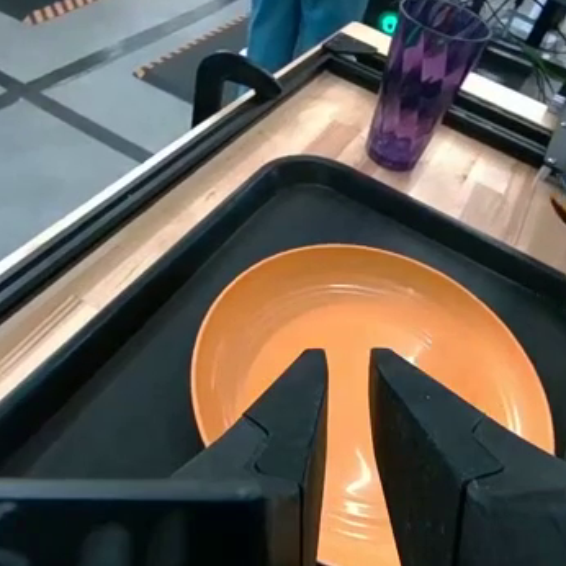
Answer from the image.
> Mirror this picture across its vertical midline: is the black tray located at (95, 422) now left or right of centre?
right
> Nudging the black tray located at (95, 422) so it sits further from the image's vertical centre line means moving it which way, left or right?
left
